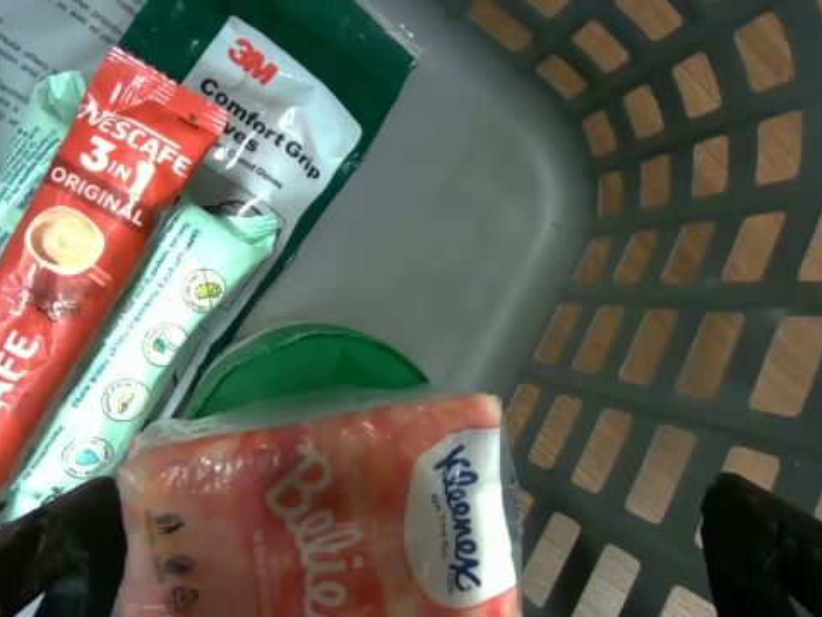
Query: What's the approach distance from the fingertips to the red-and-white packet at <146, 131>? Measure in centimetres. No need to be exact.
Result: 8 cm.
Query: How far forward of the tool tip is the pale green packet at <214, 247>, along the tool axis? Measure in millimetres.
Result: 83 mm.
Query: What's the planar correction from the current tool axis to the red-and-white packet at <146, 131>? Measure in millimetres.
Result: 70 mm to the left, 51 mm up.
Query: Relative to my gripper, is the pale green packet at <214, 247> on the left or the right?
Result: Left.
